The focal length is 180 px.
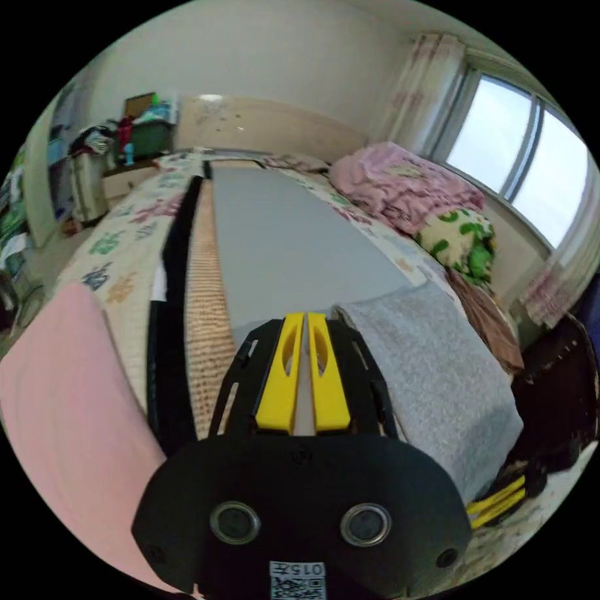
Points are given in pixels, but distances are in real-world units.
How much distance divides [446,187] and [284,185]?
1000 mm

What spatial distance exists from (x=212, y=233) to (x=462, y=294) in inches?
36.23

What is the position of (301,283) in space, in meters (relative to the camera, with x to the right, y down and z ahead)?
(0.004, -0.031, 0.345)

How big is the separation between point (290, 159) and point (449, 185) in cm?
127.7

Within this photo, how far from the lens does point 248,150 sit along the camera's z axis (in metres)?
1.550

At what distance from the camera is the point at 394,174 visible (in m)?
0.948

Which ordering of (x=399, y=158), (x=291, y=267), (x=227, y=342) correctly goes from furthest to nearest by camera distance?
(x=399, y=158) > (x=291, y=267) > (x=227, y=342)

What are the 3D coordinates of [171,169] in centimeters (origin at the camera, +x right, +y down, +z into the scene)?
(-87.8, -89.9, 89.5)

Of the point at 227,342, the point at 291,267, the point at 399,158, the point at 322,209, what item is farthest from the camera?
the point at 399,158

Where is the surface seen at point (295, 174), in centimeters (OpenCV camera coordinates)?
(-4.1, -97.5, 124.7)

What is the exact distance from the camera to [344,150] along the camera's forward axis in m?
1.801

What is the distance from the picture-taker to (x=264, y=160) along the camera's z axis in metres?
1.306

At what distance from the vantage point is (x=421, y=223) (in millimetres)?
848

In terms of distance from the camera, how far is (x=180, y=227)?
1.280 feet

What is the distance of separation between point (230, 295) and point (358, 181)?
1188mm

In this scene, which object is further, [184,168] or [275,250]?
[184,168]

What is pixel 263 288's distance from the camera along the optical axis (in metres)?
0.311

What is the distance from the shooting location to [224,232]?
409mm

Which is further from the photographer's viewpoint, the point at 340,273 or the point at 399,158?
the point at 399,158

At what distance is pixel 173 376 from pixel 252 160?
5.755 feet

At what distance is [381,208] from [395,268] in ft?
1.910

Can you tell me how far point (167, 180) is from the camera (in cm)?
72.1

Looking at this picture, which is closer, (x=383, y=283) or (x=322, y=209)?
(x=383, y=283)
